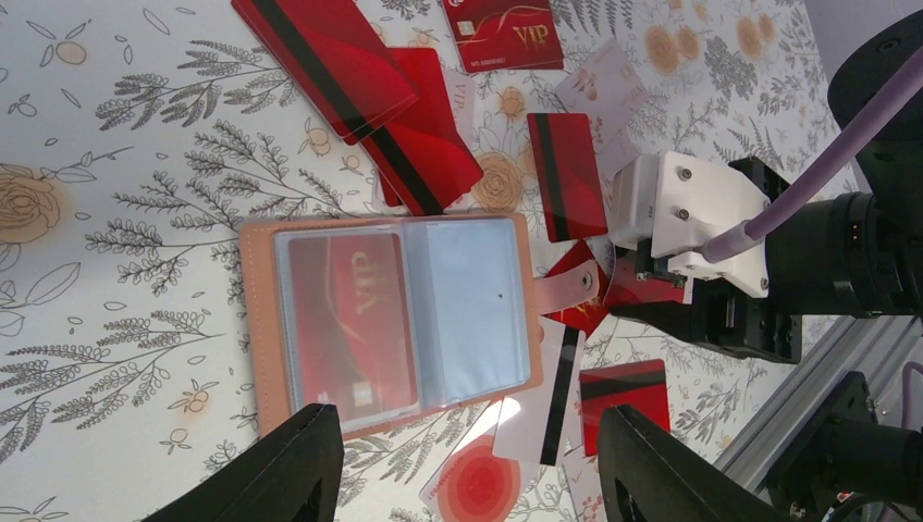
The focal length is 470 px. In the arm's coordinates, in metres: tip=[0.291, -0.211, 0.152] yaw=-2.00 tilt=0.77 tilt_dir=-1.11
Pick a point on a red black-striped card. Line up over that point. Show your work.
Red black-striped card: pixel (431, 171)
Spot straight below the gripper: (314, 373)
Offset right in the picture ≈ 0.061 m
Offset up in the picture ≈ 0.105 m
Picture right, in the arm's axes = (cos(yaw), sin(yaw)) = (cos(-2.00), sin(-2.00)) = (-0.416, -0.909)
Picture up, in the arm's axes = (-sin(yaw), cos(yaw)) = (0.909, -0.416)
Move = offset right × picture right + offset up × picture up = 0.061 × (-0.416, -0.909) + 0.105 × (0.909, -0.416) = (0.070, -0.099) m
Target = tip + move = (0.291, -0.211) + (0.070, -0.099) = (0.361, -0.310) m
Distance to move = √(0.070² + (-0.099)²) = 0.121 m
Lined up already (within 0.02 m)? 0.121 ≥ 0.02, so no
